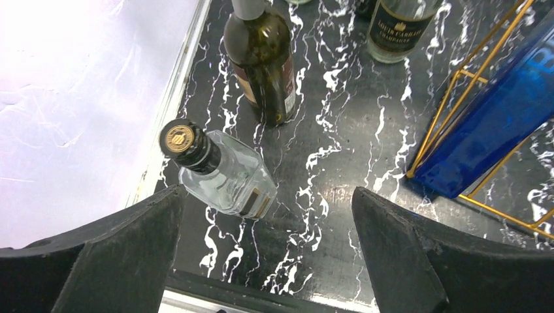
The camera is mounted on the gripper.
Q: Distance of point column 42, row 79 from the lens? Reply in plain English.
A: The camera is separated from point column 42, row 79 by 32.0 cm.
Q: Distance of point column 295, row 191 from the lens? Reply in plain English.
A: The camera is separated from point column 295, row 191 by 44.2 cm.
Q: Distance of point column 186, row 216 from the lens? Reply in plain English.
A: The camera is separated from point column 186, row 216 by 45.2 cm.
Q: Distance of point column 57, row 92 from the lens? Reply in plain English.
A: The camera is separated from point column 57, row 92 by 34.1 cm.
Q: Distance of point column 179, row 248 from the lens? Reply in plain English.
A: The camera is separated from point column 179, row 248 by 44.1 cm.
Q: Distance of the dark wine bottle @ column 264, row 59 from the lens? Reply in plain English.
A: The camera is separated from the dark wine bottle @ column 264, row 59 by 30.3 cm.
